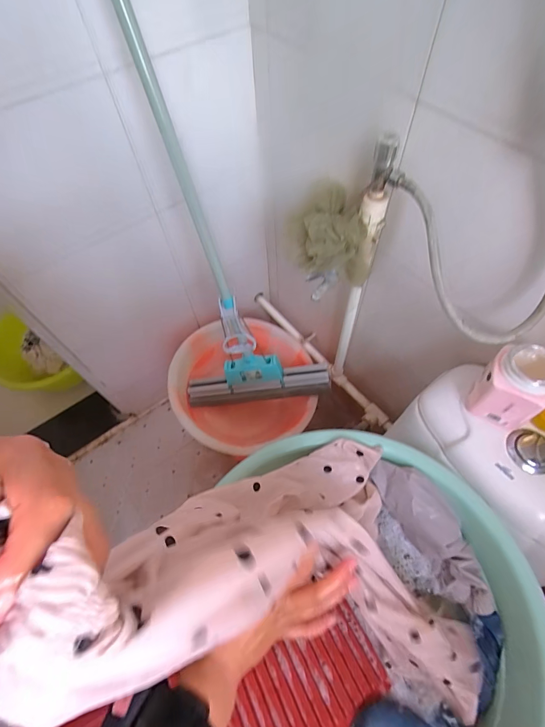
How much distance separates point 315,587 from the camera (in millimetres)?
336

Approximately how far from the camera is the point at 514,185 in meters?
0.492

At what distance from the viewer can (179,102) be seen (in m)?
0.690

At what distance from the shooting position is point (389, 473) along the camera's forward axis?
20.77 inches

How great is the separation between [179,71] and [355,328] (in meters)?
0.630

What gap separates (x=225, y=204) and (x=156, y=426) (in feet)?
2.479

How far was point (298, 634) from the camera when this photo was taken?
1.172 ft

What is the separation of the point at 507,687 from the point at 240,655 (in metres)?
0.370

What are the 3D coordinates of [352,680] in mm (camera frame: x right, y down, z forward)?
(101, 397, 438)

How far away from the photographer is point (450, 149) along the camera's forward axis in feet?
1.617

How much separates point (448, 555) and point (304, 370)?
50.4 centimetres

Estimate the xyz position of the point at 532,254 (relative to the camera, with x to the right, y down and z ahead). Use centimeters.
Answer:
(34.1, -14.3, 45.9)

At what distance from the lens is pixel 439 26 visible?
15.39 inches

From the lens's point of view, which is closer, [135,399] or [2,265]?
[2,265]

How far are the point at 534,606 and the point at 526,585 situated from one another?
0.076 feet

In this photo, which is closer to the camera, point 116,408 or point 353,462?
point 353,462

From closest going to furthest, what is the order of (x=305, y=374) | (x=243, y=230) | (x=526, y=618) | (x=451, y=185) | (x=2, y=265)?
1. (x=526, y=618)
2. (x=451, y=185)
3. (x=2, y=265)
4. (x=305, y=374)
5. (x=243, y=230)

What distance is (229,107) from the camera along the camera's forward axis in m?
0.750

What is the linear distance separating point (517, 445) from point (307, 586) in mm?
390

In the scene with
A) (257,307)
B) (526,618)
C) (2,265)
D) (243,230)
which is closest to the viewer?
(526,618)

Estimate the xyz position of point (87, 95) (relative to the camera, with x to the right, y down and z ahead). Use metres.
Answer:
(-0.285, -0.411, 0.538)

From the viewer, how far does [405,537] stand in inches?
21.20

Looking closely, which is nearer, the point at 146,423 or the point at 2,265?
the point at 2,265
